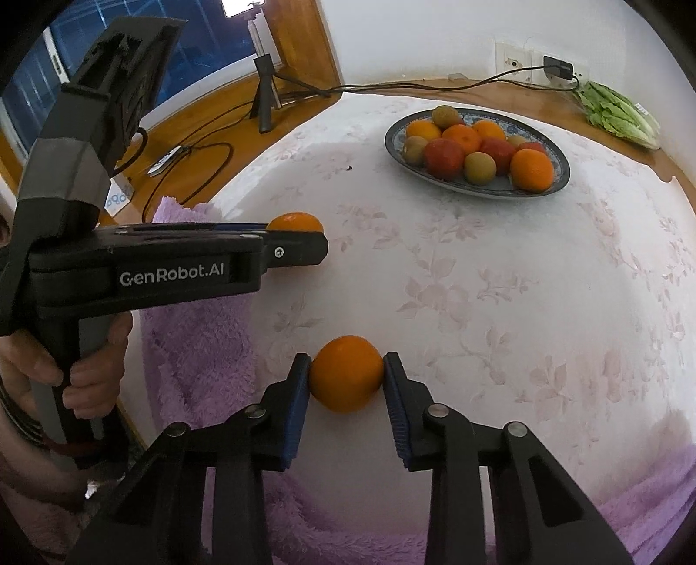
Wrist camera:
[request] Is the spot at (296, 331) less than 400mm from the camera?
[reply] yes
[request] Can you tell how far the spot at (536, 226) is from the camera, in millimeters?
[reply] 154mm
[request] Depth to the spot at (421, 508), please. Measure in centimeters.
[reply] 8.8cm
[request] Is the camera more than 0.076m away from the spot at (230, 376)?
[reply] yes
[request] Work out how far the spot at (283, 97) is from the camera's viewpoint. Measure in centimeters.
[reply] 42.9cm
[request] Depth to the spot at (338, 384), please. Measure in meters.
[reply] 0.101m
